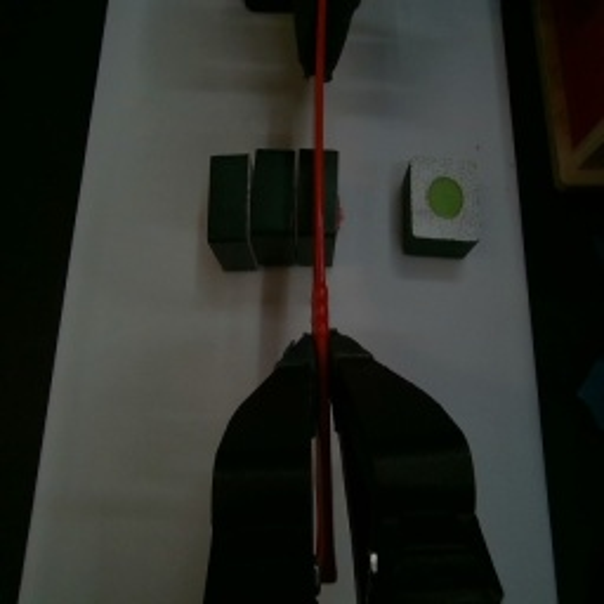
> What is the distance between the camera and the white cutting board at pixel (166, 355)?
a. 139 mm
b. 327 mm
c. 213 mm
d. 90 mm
c.
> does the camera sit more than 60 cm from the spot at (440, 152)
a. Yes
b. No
b.
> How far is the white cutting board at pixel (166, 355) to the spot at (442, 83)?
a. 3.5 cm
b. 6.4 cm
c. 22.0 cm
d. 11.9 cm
c.
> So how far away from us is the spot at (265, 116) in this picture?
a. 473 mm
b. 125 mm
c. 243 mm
c.
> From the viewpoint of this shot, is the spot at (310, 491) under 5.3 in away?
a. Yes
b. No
a.
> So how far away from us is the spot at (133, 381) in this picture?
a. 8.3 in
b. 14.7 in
a.
